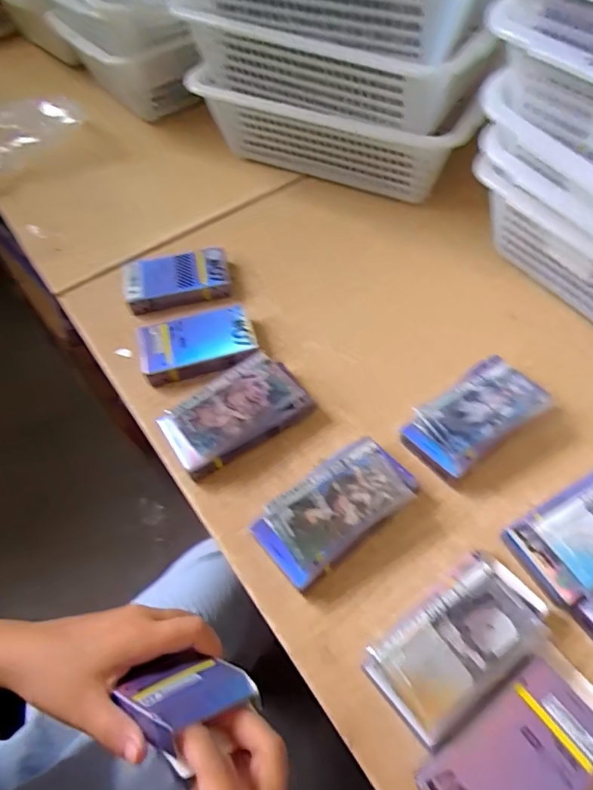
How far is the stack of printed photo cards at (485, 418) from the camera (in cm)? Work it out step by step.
Edges: (419, 458), (525, 375)
Real size ≈ 11.4 cm
Apparent size = √((525 − 419)² + (458 − 375)²) = 135 px
Focal length ≈ 510 px
Distance from the camera = focal length × real size ÷ apparent size = 510 × 11.4 ÷ 135 = 43.1 cm
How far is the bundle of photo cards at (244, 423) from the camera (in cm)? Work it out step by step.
Edges: (171, 449), (293, 376)
Real size ≈ 12.4 cm
Apparent size = √((293 − 171)² + (449 − 376)²) = 142 px
Distance from the camera = focal length × real size ÷ apparent size = 510 × 12.4 ÷ 142 = 44.5 cm
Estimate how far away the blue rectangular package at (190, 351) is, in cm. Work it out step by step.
Edges: (139, 359), (254, 330)
Real size ≈ 11.7 cm
Apparent size = √((254 − 139)² + (359 − 330)²) = 119 px
Distance from the camera = focal length × real size ÷ apparent size = 510 × 11.7 ÷ 119 = 50.1 cm
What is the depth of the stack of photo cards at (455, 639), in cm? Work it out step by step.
Edges: (392, 708), (528, 587)
Real size ≈ 12.2 cm
Apparent size = √((528 − 392)² + (708 − 587)²) = 182 px
Distance from the camera = focal length × real size ÷ apparent size = 510 × 12.2 ÷ 182 = 34.2 cm
